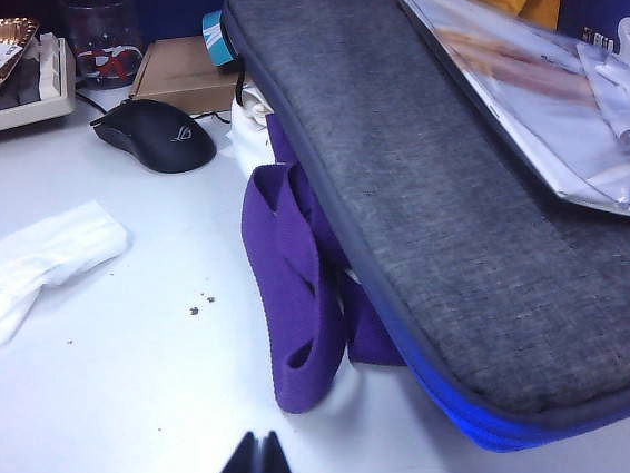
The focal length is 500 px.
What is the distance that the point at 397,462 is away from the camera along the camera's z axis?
207 millimetres

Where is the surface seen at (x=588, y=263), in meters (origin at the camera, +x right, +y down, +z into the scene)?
(0.106, 0.010, 0.199)

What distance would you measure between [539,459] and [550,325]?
6.3cm

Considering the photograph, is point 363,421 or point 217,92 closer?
point 363,421

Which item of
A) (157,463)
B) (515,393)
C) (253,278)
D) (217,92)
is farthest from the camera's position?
(217,92)

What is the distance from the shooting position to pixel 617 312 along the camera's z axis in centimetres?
18.2

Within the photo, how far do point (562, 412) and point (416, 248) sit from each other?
7.5 centimetres

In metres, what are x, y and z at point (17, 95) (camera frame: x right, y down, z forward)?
(-0.263, -0.125, 0.445)

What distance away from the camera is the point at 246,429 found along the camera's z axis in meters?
0.23

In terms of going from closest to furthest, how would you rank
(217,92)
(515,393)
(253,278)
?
(515,393) → (253,278) → (217,92)

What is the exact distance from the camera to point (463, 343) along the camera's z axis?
0.17 m

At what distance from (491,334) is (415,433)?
0.07m

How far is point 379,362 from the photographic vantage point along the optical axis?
240mm

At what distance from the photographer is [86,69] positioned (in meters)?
0.53

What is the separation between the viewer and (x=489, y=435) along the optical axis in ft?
0.52

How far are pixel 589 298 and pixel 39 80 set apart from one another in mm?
467

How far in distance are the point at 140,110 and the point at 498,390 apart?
358 mm

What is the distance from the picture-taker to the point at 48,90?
0.45 metres

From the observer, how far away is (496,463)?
0.20 m

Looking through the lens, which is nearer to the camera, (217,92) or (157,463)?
(157,463)

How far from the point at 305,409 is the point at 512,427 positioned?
95 mm

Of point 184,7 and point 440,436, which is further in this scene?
point 184,7

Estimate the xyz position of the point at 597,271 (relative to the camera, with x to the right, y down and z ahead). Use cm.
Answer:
(10.8, 1.3, 19.6)
